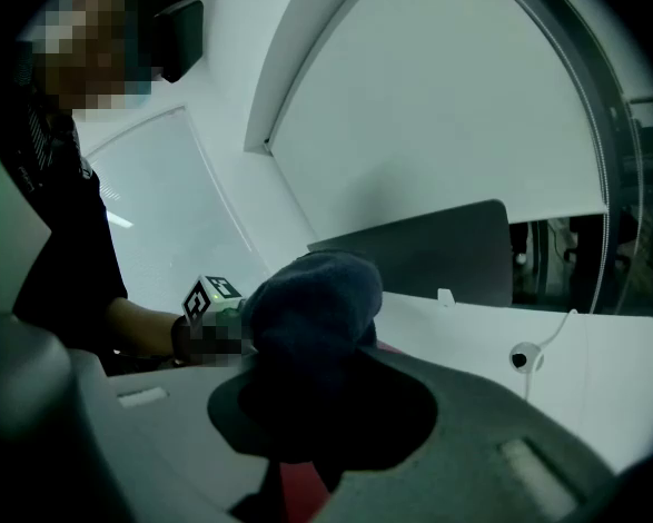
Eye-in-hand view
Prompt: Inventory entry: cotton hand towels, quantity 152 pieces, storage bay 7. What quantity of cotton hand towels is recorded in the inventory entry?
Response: The recorded quantity of cotton hand towels is 152 pieces.

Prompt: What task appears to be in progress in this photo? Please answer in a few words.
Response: Handling a dark cloth item

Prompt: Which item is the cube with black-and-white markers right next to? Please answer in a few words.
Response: The dark blue bunched item

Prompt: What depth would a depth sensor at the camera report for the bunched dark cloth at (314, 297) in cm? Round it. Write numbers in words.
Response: nine centimetres

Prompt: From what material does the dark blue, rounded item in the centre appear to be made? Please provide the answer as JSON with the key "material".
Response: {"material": "fabric"}

